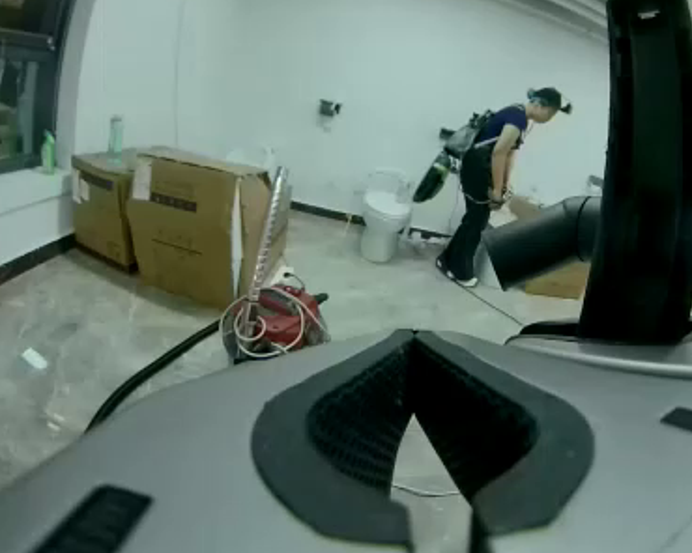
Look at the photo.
**how far away is the surface at (x=490, y=307) from the camera in this shot
I need it in m.**
approx. 1.8m

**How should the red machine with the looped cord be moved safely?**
Unplug it and secure the cord first.

**At what distance from the camera does the surface at (x=461, y=327) appear? I need it in m.**
approx. 1.6m

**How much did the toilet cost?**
Can't tell from the photo.

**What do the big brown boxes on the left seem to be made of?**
Cardboard.

**Please give distance of the surface at (x=171, y=38) from the spot at (x=543, y=245). I need it in m.**
approx. 2.5m

